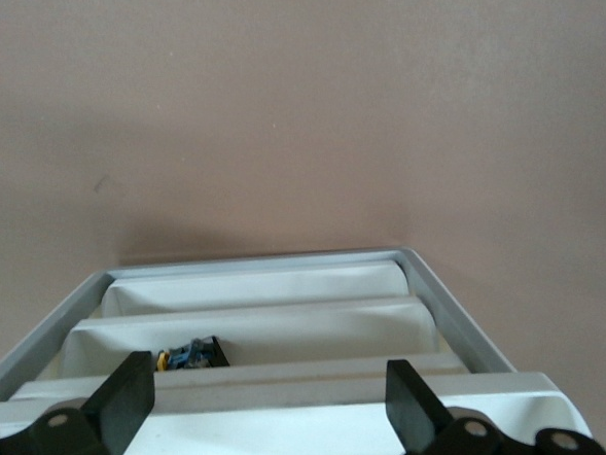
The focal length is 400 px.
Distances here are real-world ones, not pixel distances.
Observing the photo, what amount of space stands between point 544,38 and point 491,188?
0.395ft

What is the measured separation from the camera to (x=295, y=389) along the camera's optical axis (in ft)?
0.584

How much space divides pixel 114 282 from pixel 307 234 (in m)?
0.172

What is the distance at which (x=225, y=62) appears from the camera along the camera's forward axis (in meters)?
0.307

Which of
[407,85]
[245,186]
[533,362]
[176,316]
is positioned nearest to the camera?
[176,316]

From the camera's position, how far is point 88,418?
4.37 inches

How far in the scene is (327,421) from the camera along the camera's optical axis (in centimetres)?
17.2

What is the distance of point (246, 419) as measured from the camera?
169 mm

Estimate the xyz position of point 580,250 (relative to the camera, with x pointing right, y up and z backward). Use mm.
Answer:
(252, -21, -362)

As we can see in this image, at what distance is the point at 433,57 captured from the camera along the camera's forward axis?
1.009 feet

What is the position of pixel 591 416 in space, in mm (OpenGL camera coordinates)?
(306, -200, -425)

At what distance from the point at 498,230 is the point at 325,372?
226mm

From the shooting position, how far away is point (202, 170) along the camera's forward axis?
1.099ft

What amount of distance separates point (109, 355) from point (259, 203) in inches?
6.48

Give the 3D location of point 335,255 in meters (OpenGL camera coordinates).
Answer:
(0.029, -0.025, -0.349)

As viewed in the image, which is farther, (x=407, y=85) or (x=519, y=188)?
(x=519, y=188)

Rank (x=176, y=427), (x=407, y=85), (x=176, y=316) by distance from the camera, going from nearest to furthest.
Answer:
(x=176, y=427), (x=176, y=316), (x=407, y=85)

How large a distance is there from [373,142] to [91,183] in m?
0.242

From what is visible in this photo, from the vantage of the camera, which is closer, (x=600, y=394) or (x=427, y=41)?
(x=427, y=41)

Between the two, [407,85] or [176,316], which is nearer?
[176,316]

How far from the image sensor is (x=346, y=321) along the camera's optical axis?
0.284 metres

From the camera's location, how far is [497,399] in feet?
0.556

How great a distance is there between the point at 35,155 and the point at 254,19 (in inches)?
8.43
